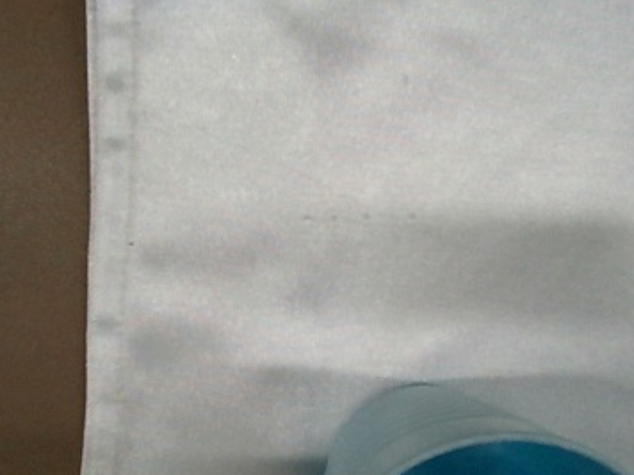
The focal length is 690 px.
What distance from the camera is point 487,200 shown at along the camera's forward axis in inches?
8.15

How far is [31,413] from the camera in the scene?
0.672 ft

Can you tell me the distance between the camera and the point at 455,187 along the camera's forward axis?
207mm

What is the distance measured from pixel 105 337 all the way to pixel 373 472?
0.095 meters

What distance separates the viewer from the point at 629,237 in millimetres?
209

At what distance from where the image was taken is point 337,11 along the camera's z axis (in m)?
0.203

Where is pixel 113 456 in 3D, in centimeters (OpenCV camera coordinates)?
(-6.2, 6.6, 20.3)

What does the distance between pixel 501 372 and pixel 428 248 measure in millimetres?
45

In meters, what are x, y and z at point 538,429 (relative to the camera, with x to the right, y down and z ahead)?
(0.066, 0.057, 0.199)

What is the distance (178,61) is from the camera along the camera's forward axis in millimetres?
200

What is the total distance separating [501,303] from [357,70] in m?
0.081

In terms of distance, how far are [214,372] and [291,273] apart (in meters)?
0.038

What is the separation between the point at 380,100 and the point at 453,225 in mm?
42

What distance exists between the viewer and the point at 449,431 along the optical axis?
0.166 metres

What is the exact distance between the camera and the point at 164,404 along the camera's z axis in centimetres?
20.4

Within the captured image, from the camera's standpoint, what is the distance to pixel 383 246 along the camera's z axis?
0.675 feet

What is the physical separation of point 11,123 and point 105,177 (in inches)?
1.25

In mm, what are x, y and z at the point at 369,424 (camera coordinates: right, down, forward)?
(15, 53, 190)
